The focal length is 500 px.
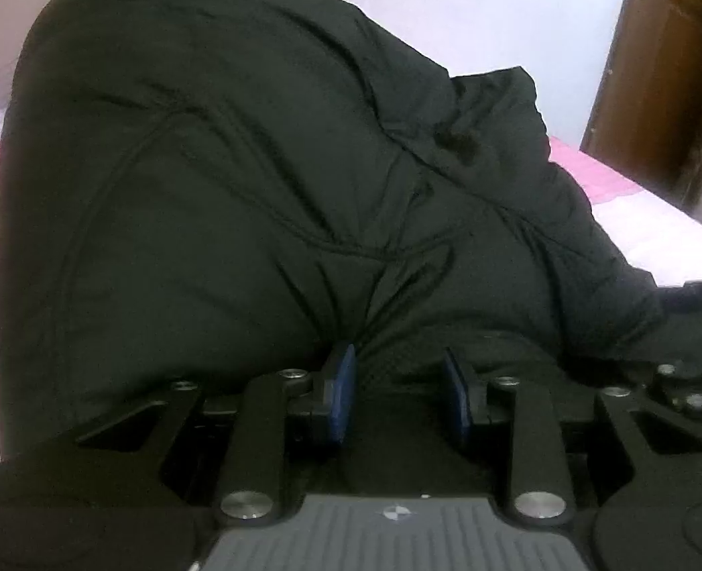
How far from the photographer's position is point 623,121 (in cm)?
90.2

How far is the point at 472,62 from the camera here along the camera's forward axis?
2.217 ft

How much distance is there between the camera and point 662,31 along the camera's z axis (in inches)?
32.06

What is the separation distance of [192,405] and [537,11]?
0.817 metres

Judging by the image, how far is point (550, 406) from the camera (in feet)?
0.279

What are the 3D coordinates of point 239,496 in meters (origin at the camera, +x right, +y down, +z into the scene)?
(-0.016, 0.030, 0.065)

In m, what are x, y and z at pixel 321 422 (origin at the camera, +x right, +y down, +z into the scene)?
(-0.006, 0.026, 0.093)

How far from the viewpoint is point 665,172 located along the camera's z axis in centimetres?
103.9

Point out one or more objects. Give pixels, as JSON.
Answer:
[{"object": "black coat", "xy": [241, 210]}]

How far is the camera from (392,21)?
0.581 meters

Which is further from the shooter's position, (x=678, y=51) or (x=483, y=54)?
(x=678, y=51)

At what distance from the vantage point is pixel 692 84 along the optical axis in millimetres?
924

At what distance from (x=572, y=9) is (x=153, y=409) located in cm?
89.9

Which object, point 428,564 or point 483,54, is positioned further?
point 483,54

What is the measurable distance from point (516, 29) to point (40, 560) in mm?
823

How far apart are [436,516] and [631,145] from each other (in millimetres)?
1126

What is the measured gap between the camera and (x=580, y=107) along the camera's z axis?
2.770 feet
